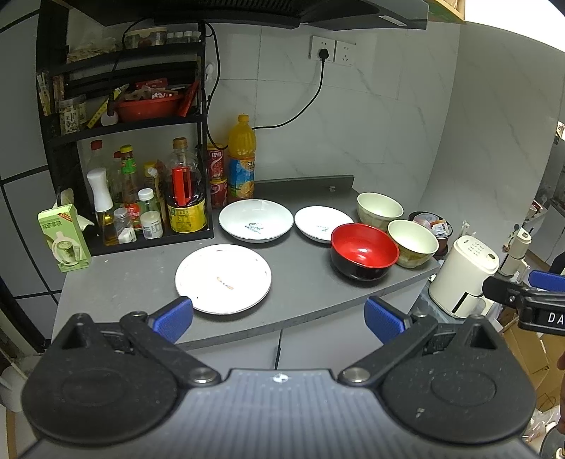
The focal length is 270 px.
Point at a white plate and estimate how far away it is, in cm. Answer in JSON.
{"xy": [223, 279], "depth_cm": 53.7}
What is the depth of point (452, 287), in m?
0.769
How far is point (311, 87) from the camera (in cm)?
72.5
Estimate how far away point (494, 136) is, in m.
0.832
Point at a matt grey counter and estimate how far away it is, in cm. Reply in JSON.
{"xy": [304, 282], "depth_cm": 56.4}
